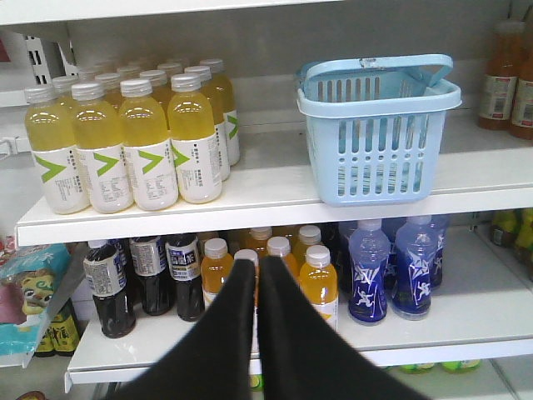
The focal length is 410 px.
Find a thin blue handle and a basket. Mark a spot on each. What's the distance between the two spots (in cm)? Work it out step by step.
Thin blue handle: pixel (443, 60), depth ≈ 48.4 cm
Basket: pixel (375, 112), depth ≈ 48.9 cm
Difference in the image plane ≈ 9.8 cm
Depth difference = 48.9 - 48.4 = 0.5 cm
Straight-line distance = √(difference in the image plane² + depth difference²) = √(9.8² + 0.5²) = 9.8 cm
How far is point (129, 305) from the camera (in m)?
0.79
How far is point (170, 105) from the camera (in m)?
0.57
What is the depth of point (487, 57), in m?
0.86
